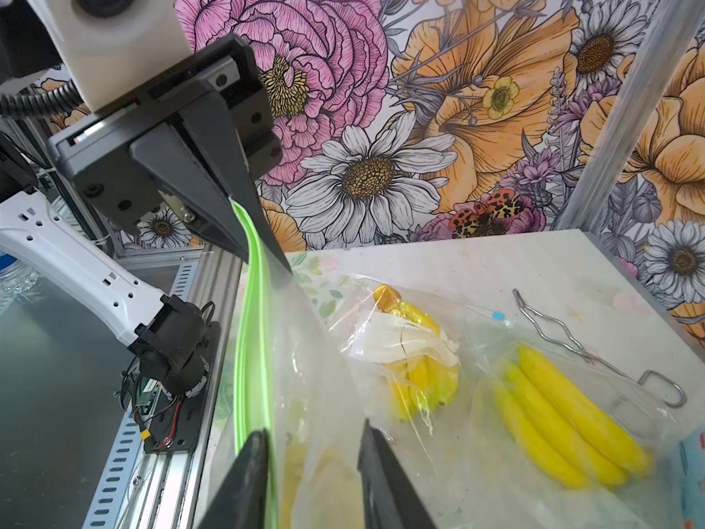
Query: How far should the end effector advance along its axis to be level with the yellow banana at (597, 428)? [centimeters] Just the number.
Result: 18.4
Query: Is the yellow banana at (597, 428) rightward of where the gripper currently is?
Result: Yes
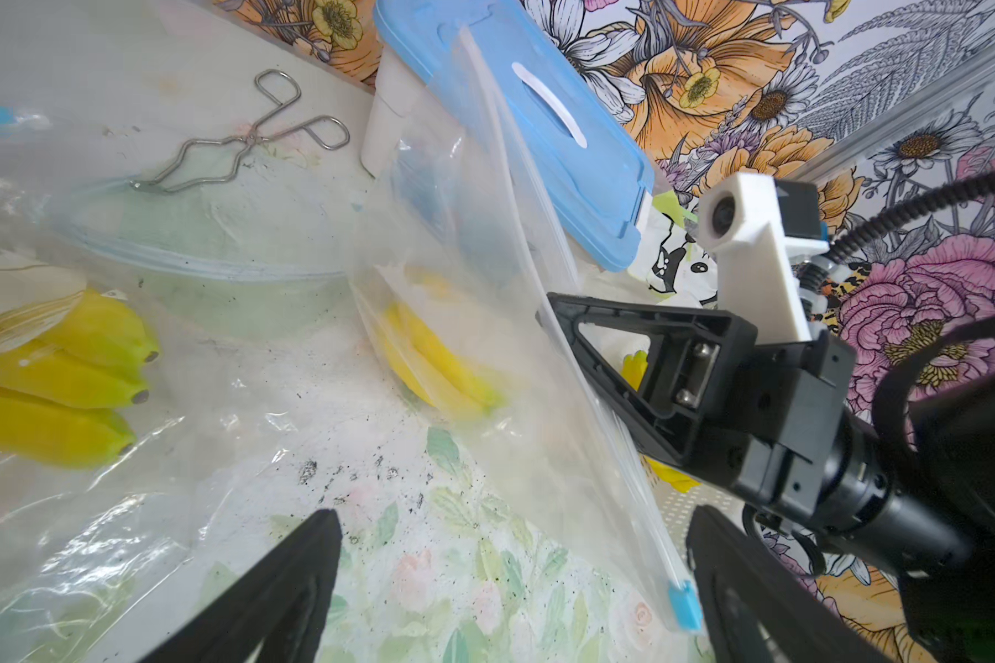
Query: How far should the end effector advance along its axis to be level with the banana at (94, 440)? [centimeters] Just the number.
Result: 9.2
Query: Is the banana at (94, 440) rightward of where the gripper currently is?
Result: No
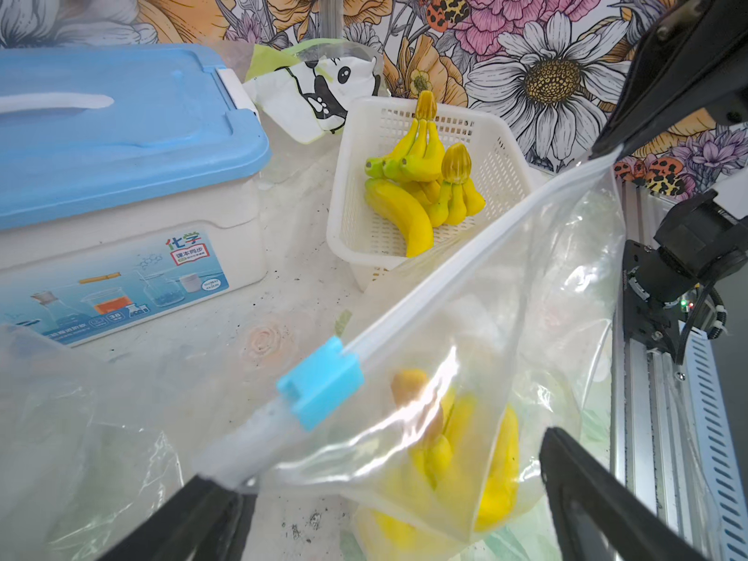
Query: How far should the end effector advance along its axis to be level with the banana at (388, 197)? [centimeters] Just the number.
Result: 37.9
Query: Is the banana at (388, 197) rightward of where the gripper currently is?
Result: No
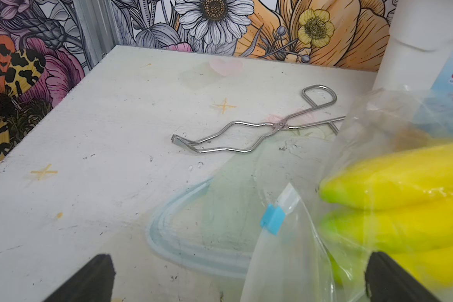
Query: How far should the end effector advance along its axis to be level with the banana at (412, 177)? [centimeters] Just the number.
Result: 7.3
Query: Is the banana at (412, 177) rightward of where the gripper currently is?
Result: Yes
